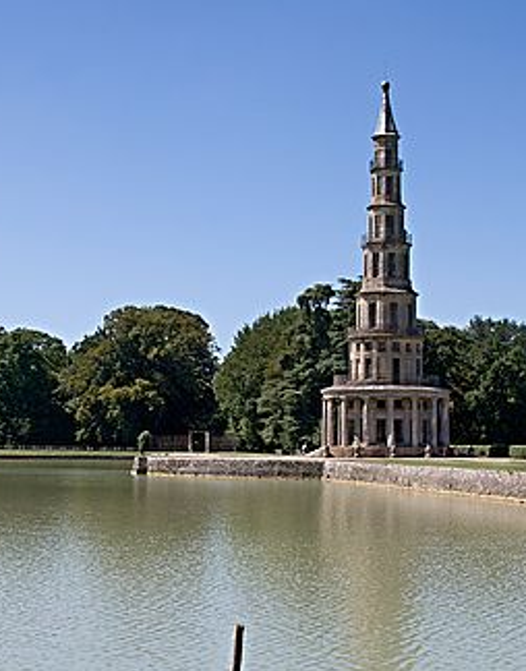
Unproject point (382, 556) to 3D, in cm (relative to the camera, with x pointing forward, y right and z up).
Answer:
(3319, 300, -557)

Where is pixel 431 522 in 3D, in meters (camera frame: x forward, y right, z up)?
(44.18, 5.67, -6.30)

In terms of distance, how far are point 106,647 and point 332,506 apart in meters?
33.4

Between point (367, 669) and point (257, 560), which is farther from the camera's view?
point (257, 560)

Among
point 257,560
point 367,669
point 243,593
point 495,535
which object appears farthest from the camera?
point 495,535

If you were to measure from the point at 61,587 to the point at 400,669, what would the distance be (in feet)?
35.7

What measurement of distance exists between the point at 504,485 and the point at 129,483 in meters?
22.3

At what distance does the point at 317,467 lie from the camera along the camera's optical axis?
77818mm

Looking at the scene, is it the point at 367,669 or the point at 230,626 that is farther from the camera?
the point at 230,626

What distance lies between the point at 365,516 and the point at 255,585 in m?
19.7

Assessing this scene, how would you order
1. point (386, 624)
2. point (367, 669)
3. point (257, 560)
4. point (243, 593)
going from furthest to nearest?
point (257, 560) → point (243, 593) → point (386, 624) → point (367, 669)

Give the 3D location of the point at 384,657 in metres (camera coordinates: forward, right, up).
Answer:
(19.44, 1.80, -4.79)

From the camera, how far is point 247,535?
39.6m

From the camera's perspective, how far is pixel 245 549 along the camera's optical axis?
115ft

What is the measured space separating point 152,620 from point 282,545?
1345cm

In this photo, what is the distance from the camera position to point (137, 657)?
19479 mm

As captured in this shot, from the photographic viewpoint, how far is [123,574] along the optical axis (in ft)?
96.8

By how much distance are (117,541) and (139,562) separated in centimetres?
499

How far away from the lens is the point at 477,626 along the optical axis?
2217 cm

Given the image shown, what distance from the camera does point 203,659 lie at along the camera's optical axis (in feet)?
63.4

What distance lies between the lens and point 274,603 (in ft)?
82.4

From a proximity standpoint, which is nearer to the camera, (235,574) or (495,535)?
(235,574)

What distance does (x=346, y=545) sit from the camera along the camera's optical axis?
35970 millimetres
